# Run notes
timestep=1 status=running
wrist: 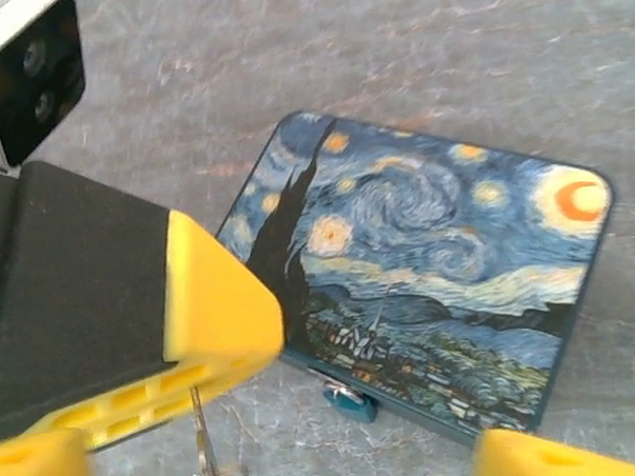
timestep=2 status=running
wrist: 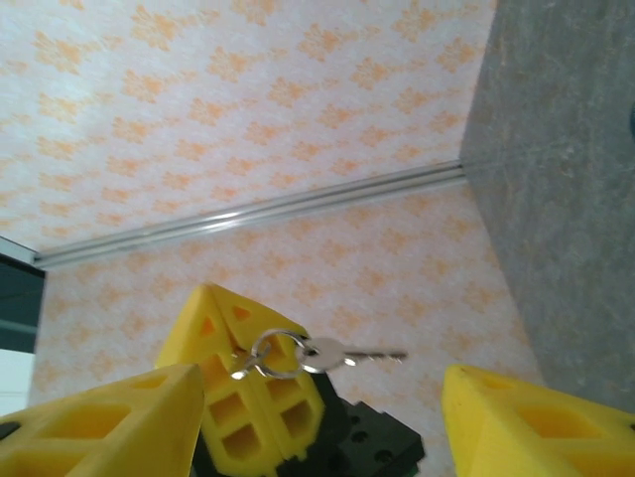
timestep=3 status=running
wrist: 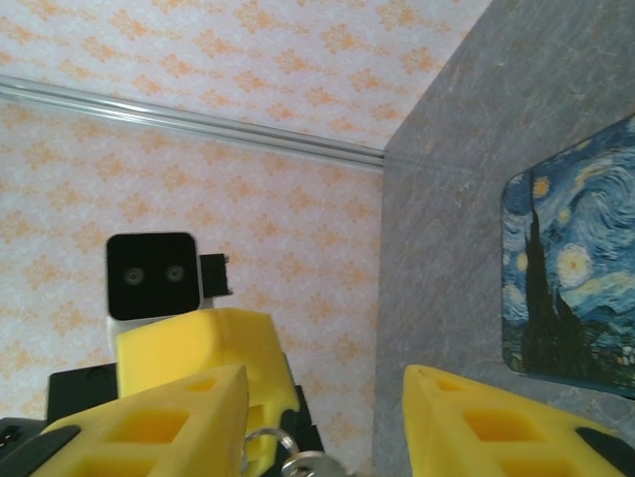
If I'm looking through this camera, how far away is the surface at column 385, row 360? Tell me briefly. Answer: The surface at column 385, row 360 sits about 64.1 cm away.
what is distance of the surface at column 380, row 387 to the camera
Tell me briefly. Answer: Close to 65.0 cm.
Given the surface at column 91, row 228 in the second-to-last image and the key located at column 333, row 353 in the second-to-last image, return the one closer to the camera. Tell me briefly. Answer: The key located at column 333, row 353 in the second-to-last image is in front.
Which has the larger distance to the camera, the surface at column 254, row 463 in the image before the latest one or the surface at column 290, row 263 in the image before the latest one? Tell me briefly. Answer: the surface at column 290, row 263 in the image before the latest one
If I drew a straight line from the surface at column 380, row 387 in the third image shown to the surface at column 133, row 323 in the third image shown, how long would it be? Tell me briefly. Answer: Close to 54.0 cm.
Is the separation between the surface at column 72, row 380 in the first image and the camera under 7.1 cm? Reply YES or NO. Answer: NO
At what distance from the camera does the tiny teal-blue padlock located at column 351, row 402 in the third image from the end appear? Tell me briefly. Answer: 28.0 cm.
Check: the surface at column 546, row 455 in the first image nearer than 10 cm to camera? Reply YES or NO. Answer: YES
